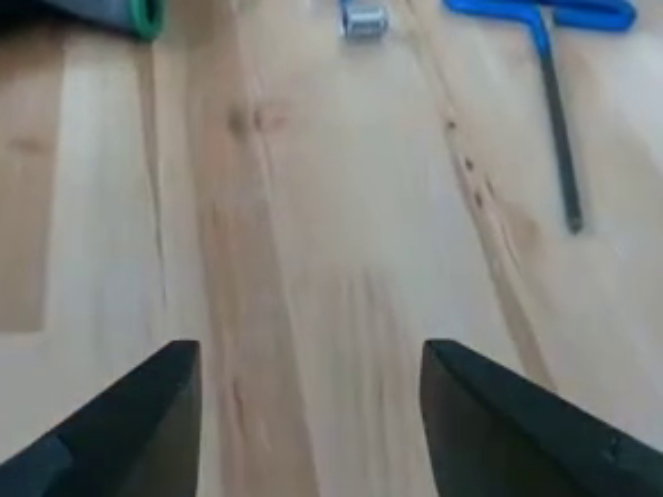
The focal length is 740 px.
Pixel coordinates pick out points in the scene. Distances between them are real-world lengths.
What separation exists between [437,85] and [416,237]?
0.10 metres

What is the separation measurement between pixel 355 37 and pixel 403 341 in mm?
187

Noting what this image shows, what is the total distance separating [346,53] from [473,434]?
0.31 meters

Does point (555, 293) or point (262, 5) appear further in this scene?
point (262, 5)

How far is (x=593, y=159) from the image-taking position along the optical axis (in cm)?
34.3

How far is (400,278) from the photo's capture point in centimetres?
28.5

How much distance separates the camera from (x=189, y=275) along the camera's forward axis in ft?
0.90

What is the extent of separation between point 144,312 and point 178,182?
67 mm

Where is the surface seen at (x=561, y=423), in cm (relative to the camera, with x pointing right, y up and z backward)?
(2.4, -1.8, -8.0)

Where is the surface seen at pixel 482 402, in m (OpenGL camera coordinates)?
(0.017, -0.018, -0.086)

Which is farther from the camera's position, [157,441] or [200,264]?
[200,264]

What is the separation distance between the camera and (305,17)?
1.293 ft

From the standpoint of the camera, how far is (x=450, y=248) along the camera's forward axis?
0.30 metres

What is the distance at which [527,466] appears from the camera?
3.03 inches

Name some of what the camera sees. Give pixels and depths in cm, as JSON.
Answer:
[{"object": "blue T-handled hex key", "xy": [550, 60], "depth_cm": 38.4}]

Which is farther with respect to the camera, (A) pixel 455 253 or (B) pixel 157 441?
(A) pixel 455 253

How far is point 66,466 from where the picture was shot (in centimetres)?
6.4

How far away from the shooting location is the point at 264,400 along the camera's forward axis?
0.799 feet
